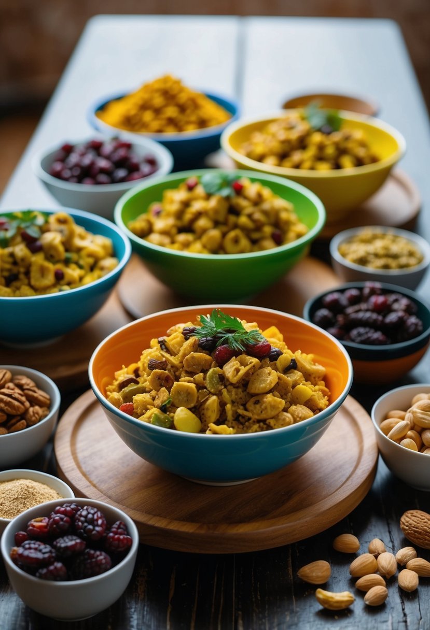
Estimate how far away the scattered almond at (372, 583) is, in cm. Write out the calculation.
Endpoints: (355, 586), (383, 578)
True size ≈ 2.0 cm
Apparent size = sqrt((383 - 355)^2 + (586 - 578)^2) = 29 px
Focal length ≈ 1540 px
Distance from the camera = focal length * true size / apparent size = 1540 * 2.0 / 29 = 106.2 cm
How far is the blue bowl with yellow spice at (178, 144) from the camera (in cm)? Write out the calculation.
Endpoints: (87, 120), (238, 117)
True size ≈ 15.0 cm
Apparent size = sqrt((238 - 87)^2 + (120 - 117)^2) = 151 px
Distance from the camera = focal length * true size / apparent size = 1540 * 15.0 / 151 = 153.0 cm
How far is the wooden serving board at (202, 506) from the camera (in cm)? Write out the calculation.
Endpoints: (58, 470), (375, 478)
True size ≈ 22.9 cm
Apparent size = sqrt((375 - 58)^2 + (478 - 470)^2) = 317 px
Distance from the camera = focal length * true size / apparent size = 1540 * 22.9 / 317 = 111.2 cm
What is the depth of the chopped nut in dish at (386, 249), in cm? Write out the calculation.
Endpoints: (339, 245), (424, 257)
True size ≈ 7.5 cm
Apparent size = sqrt((424 - 339)^2 + (257 - 245)^2) = 86 px
Distance from the camera = focal length * true size / apparent size = 1540 * 7.5 / 86 = 134.3 cm
